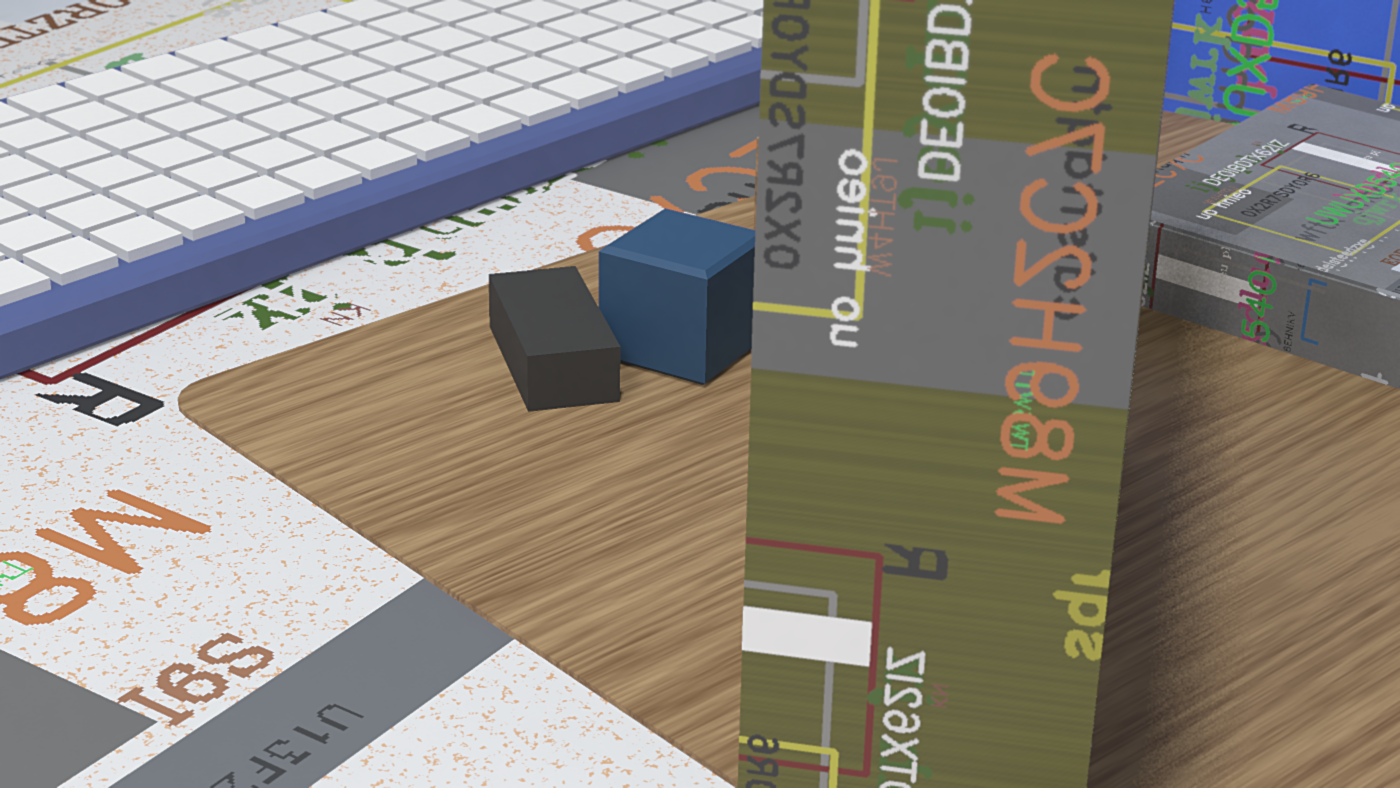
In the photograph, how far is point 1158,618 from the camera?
488 mm

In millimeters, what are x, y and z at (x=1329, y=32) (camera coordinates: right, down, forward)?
(180, -104, 709)

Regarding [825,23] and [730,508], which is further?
[730,508]

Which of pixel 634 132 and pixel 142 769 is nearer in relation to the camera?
pixel 142 769

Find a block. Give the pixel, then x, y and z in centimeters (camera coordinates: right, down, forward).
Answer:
(554, 338), at (-3.3, -1.3, 56.3)

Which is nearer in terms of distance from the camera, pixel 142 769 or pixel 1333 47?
pixel 142 769

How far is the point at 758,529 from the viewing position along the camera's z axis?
0.386 metres

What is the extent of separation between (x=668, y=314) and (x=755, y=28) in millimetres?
210

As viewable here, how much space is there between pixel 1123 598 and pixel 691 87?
274 mm

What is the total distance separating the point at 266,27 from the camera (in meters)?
0.748

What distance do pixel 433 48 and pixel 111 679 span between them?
0.314 m

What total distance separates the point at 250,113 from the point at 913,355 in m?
0.362

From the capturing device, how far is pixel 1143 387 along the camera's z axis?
578 mm

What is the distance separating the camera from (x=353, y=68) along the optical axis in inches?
28.23

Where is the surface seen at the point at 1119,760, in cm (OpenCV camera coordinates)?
(7.5, 6.6, 44.5)

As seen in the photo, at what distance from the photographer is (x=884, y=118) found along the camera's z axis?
1.153ft

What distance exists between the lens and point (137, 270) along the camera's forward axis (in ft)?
1.954

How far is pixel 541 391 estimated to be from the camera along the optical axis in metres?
0.560
